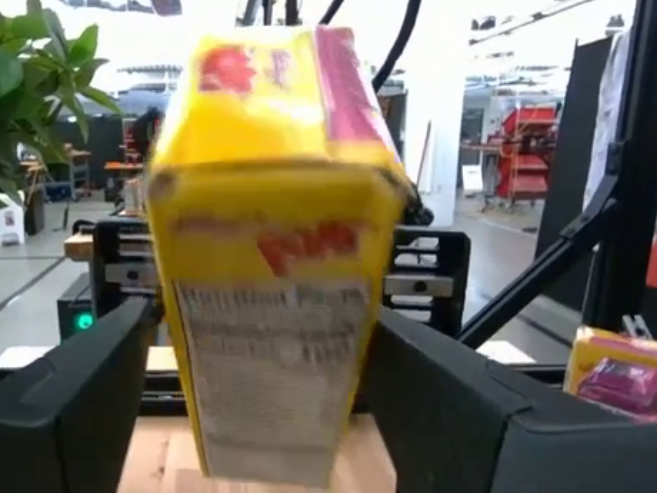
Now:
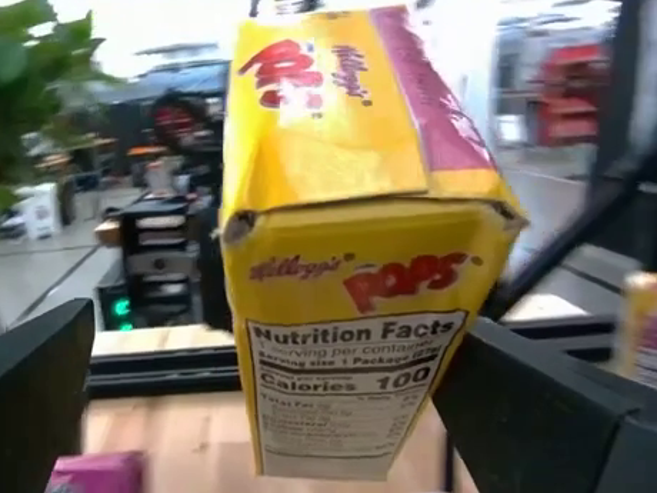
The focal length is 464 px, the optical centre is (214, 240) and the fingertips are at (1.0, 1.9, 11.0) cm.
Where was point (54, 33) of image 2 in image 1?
[54, 47]
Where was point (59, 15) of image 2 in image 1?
[65, 31]
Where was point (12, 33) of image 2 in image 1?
[12, 44]
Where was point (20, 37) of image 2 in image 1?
[21, 49]
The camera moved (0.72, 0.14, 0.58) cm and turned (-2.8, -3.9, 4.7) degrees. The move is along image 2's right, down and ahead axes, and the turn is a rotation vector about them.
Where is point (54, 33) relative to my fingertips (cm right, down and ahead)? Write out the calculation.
Same point in image 1: (54, 47)
Lens distortion: small
Corrected for the turn = (54, 47) rotated by (2.8, 3.9, -4.7) degrees = (70, 37)
Parallax in x = 70 - 54 = 16 px
Pixels from centre = 70 - 214 = -144 px
Depth = (focal length * move right - pixels from centre * move ahead) / parallax = (464 * 0.72 - (-144) * 0.58) / 16 = (334.08 - (-83.52)) / 16 = 417.6 / 16 = 26.1 cm
Right of the camera: about -9.1 cm
Down from the camera: about -11.8 cm
From the fingertips = (right, down, depth) - fingertips = (-9.1, -11.8, 26.1) - (1.0, 1.9, 11.0) = (-10.1, -13.7, 15.1) cm
Between the fingers? no
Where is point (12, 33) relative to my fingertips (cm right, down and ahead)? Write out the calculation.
Same point in image 1: (12, 44)
Lens distortion: small
Corrected for the turn = (12, 44) rotated by (2.8, 3.9, -4.7) degrees = (29, 39)
Parallax in x = 29 - 12 = 17 px
Pixels from centre = 29 - 214 = -185 px
Depth = (focal length * move right - pixels from centre * move ahead) / parallax = (464 * 0.72 - (-185) * 0.58) / 17 = (334.08 - (-107.3)) / 17 = 441.38 / 17 = 26.0 cm
Right of the camera: about -11.4 cm
Down from the camera: about -11.7 cm
From the fingertips = (right, down, depth) - fingertips = (-11.4, -11.7, 26.0) - (1.0, 1.9, 11.0) = (-12.4, -13.6, 15.0) cm
Between the fingers? no
